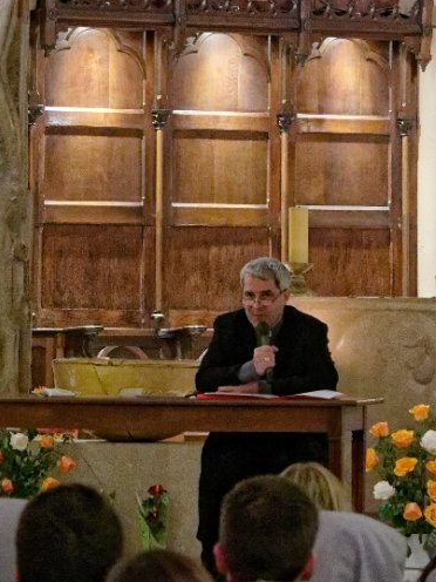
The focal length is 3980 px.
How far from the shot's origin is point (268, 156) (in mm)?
30180

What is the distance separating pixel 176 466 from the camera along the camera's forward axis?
19.5 meters

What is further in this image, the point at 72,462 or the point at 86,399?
the point at 72,462

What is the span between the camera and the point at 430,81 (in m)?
30.3

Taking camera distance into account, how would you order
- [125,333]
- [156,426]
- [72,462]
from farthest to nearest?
1. [125,333]
2. [72,462]
3. [156,426]

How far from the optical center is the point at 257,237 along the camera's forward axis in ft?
99.0

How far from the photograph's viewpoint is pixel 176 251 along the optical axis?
3004 centimetres

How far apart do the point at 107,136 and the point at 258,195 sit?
1257 mm

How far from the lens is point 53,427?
53.4 feet

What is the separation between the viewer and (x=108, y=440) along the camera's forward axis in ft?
65.9

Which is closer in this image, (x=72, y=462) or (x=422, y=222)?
(x=72, y=462)

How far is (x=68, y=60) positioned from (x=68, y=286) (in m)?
1.69

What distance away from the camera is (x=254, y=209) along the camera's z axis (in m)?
30.1

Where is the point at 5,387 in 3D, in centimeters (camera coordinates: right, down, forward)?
(-98, 45, 1841)

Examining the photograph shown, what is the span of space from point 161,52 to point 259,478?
70.9 feet

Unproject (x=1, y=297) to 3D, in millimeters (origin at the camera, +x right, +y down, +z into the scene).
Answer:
(-1007, 30, 18545)

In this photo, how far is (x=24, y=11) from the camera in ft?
62.1

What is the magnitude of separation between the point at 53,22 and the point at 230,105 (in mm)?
1738

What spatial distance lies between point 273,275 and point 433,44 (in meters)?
15.2

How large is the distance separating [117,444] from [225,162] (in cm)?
1055

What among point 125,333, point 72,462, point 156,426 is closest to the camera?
point 156,426

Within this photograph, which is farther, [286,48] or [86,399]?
[286,48]

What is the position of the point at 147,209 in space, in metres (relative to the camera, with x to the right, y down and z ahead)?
(-0.53, -0.61, 29.92)
